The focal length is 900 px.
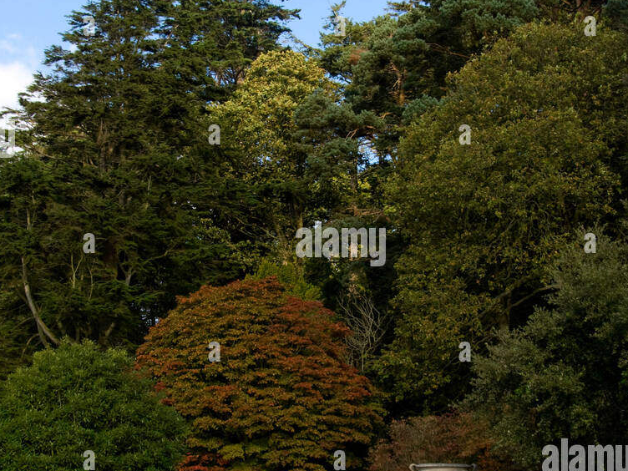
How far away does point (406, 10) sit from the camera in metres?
52.2

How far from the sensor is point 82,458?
63.2ft

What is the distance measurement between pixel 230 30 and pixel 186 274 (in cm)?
2280

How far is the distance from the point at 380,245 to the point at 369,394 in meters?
6.28

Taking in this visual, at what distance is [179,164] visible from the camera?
4023 cm

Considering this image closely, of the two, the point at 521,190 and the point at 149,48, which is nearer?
the point at 521,190

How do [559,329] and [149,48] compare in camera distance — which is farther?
[149,48]

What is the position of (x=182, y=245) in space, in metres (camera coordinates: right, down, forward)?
(-5.76, 0.47, 39.53)

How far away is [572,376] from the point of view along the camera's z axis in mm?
18543

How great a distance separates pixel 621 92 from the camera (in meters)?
30.1

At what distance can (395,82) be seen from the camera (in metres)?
42.7

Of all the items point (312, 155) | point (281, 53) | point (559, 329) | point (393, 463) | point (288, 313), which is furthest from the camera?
point (281, 53)

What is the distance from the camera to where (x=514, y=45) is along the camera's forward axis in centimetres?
3136

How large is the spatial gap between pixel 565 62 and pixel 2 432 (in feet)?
70.8

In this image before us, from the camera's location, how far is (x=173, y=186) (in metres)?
40.4

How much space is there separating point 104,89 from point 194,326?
15543 mm

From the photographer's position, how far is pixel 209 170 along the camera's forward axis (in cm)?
4172

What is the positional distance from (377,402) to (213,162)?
15.3m

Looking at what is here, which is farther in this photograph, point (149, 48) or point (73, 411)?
point (149, 48)

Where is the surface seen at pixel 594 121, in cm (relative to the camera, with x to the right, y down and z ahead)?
(917, -372, 2929)

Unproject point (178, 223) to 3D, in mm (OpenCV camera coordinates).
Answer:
(-5851, -509, 38963)

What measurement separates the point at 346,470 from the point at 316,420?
4386 mm

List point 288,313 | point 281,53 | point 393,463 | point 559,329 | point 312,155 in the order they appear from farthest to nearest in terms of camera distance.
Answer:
point 281,53 > point 312,155 > point 288,313 > point 393,463 > point 559,329
